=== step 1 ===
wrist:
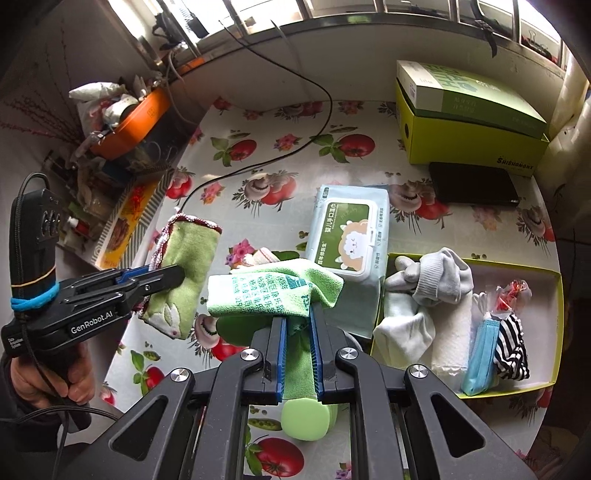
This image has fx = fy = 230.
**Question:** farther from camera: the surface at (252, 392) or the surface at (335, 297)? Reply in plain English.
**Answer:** My answer is the surface at (335, 297).

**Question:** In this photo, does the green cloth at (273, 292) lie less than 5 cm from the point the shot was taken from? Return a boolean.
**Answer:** false

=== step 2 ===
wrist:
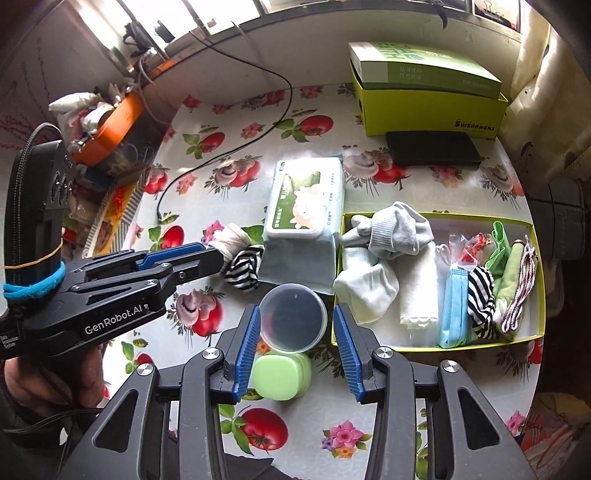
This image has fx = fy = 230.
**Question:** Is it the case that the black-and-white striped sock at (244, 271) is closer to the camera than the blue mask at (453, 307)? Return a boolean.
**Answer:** false

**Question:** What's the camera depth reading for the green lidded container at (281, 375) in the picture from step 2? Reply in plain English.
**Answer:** That's 19.6 cm.

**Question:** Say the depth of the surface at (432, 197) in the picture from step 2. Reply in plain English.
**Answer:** Maybe 27.5 cm.

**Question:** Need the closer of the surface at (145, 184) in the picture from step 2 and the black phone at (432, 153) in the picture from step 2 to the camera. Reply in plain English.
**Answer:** Pretty sure it's the black phone at (432, 153) in the picture from step 2.

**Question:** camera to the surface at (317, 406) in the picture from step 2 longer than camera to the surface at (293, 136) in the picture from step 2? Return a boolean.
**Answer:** false

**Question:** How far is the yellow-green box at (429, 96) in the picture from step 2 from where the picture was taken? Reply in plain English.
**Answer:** It's 24.1 cm away.

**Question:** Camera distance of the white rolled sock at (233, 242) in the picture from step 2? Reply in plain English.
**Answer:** Approximately 30.1 cm.

